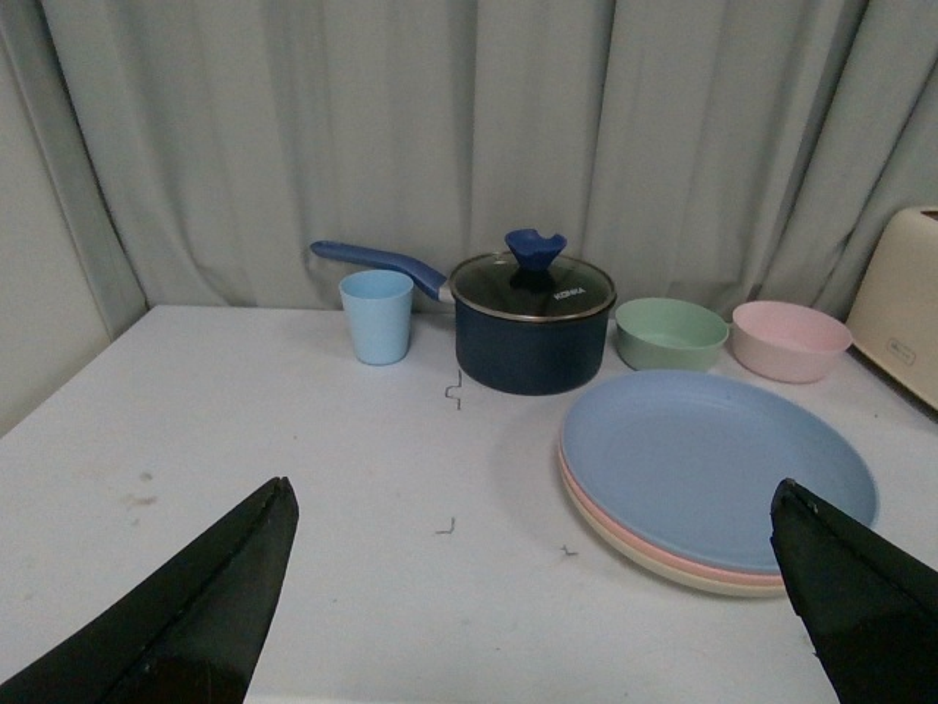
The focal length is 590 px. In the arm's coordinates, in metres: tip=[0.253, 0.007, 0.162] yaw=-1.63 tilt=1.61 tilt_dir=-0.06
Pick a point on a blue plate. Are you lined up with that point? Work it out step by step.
Blue plate: at (682, 455)
Where the gripper would land, going straight down: below the image
Gap right in the image ≈ 0.179 m
Gap up in the image ≈ 0.317 m
Image right, in the arm's axes = (cos(yaw), sin(yaw)) = (cos(-1.63), sin(-1.63)) = (-0.059, -0.998)
Image up, in the arm's axes = (-sin(yaw), cos(yaw)) = (0.998, -0.059)
Move = gap right * image right + gap up * image up = 0.179 * (-0.059, -0.998) + 0.317 * (0.998, -0.059) = (0.306, -0.197) m
Goal = tip + move = (0.253, 0.007) + (0.306, -0.197) = (0.559, -0.190) m
Distance to move = sqrt(0.306^2 + (-0.197)^2) = 0.364 m
Lined up (within 0.02 m)? 0.364 >= 0.02, so no
